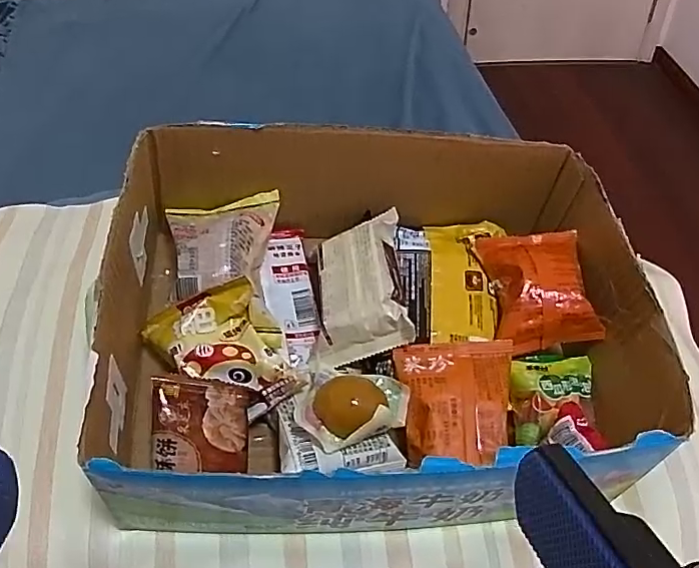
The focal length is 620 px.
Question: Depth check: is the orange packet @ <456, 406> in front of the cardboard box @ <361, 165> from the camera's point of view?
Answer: Yes.

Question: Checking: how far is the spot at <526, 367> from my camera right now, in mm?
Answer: 402 millimeters.

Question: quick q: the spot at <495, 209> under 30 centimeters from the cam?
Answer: No.

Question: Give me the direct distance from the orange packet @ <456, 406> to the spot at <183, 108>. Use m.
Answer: 0.886 meters.

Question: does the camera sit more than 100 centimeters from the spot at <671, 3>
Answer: Yes.

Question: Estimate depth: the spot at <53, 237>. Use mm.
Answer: 463 millimeters.

